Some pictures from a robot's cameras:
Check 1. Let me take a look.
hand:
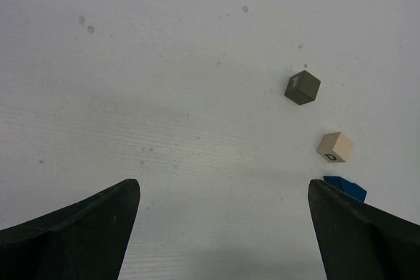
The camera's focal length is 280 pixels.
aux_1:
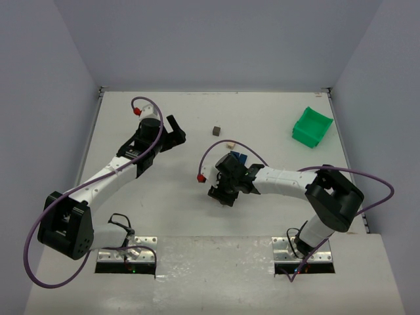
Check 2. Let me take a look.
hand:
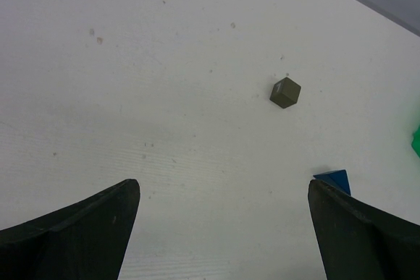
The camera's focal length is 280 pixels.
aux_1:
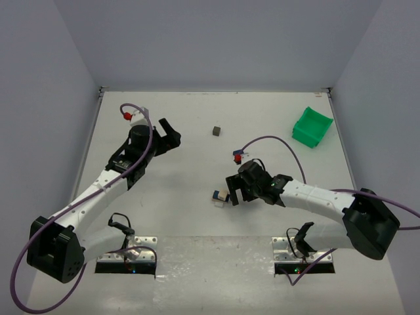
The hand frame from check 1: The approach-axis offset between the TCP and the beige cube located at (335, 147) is 166 mm.
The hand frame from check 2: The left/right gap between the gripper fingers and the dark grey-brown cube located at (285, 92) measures 79 mm right.
